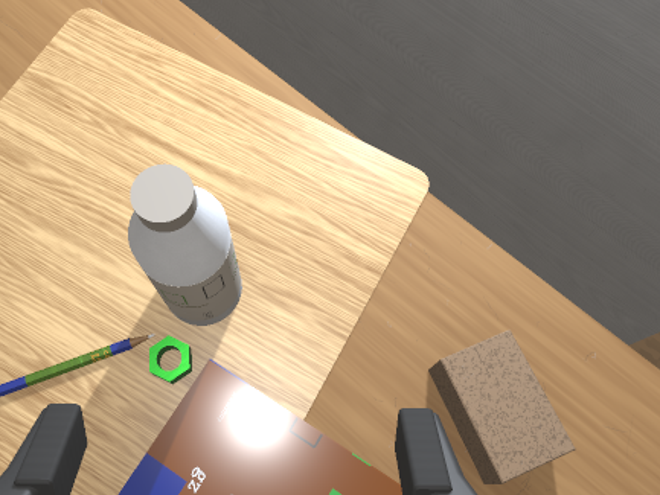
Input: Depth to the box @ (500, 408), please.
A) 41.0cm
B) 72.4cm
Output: A)
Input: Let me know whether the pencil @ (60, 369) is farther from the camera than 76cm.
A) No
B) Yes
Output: A)
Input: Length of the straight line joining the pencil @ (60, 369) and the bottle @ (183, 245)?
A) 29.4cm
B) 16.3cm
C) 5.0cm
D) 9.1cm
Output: B)
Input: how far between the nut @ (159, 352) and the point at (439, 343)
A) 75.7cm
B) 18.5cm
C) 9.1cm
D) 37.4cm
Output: B)
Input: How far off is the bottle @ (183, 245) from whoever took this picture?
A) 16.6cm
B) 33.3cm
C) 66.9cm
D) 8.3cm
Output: B)
